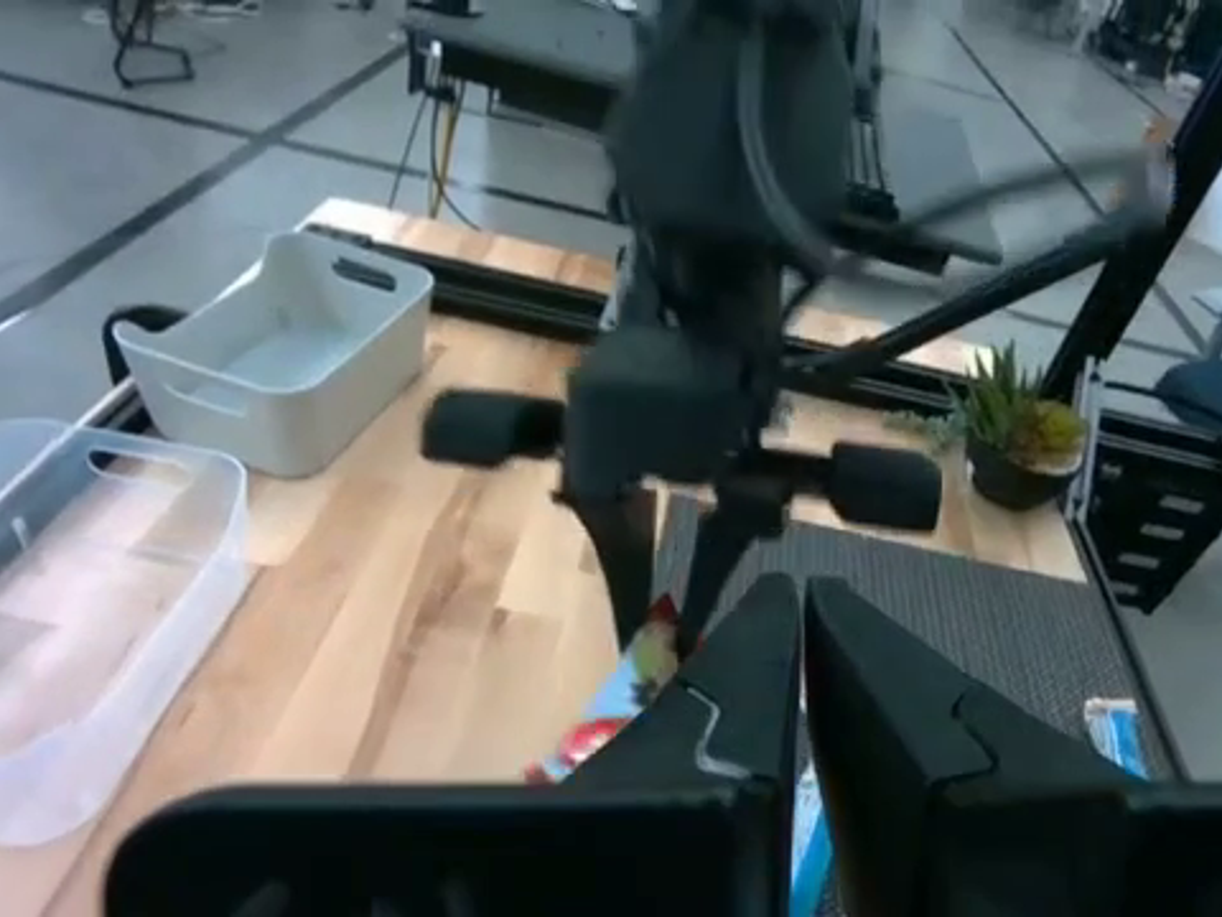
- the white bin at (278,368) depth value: 25.7 in
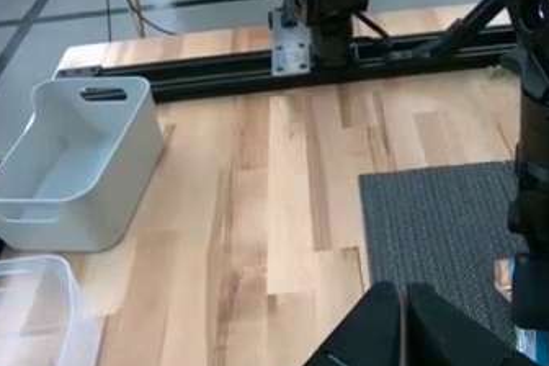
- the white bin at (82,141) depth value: 25.1 in
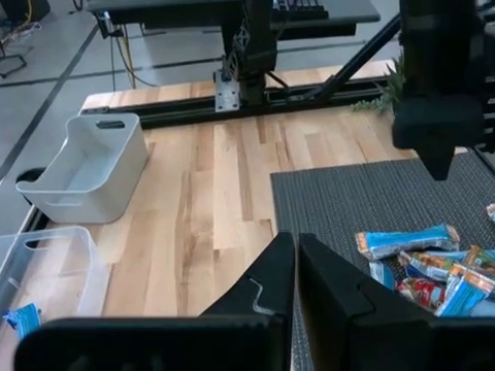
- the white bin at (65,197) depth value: 18.9 in
